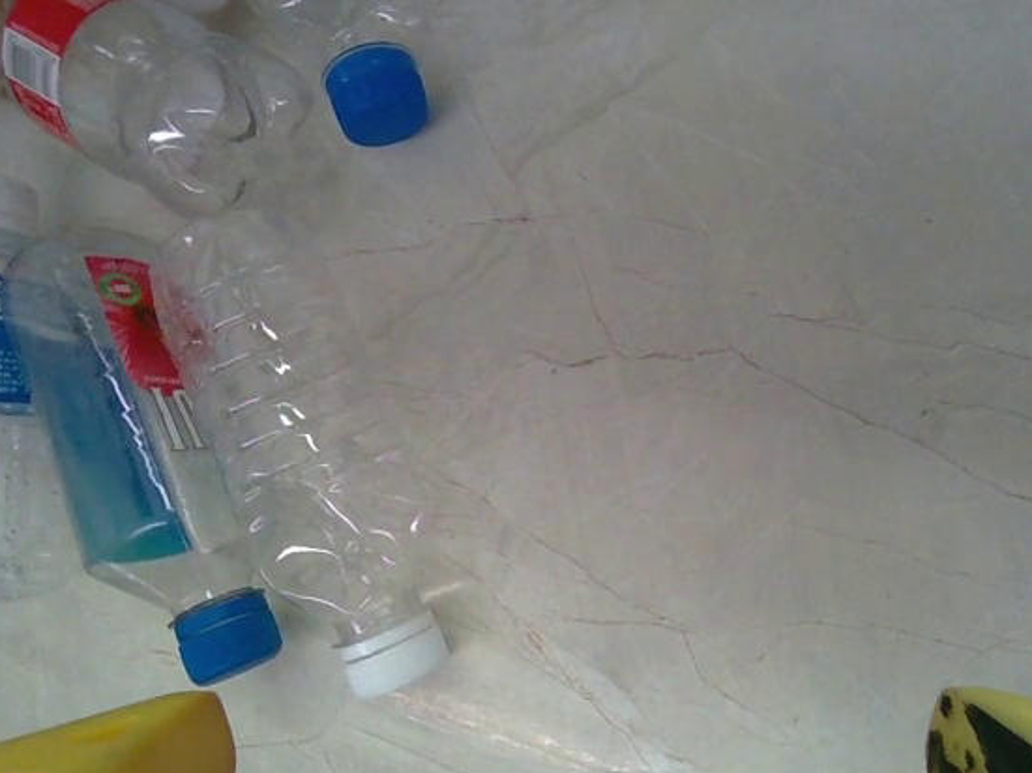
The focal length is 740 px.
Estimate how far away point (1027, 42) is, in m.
0.198
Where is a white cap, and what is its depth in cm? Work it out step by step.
Location: (384, 663)
Opposite edges: (349, 677), (443, 636)
Apparent size = √((443 − 349)² + (677 − 636)²) = 103 px
Real size ≈ 3.1 cm
Distance from the camera = focal length × real size ÷ apparent size = 740 × 3.1 ÷ 103 = 22.3 cm
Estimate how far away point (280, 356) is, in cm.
23.0
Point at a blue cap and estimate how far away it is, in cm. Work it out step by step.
Location: (373, 83)
Opposite edges: (334, 111), (421, 77)
Apparent size = √((421 − 334)² + (111 − 77)²) = 93 px
Real size ≈ 3.0 cm
Distance from the camera = focal length × real size ÷ apparent size = 740 × 3.0 ÷ 93 = 23.9 cm
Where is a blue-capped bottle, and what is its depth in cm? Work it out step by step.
Location: (160, 534)
Opposite edges: (62, 235), (209, 681)
Apparent size = √((209 − 62)² + (681 − 235)²) = 470 px
Real size ≈ 15.7 cm
Distance from the camera = focal length × real size ÷ apparent size = 740 × 15.7 ÷ 470 = 24.7 cm
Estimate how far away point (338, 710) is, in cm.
26.2
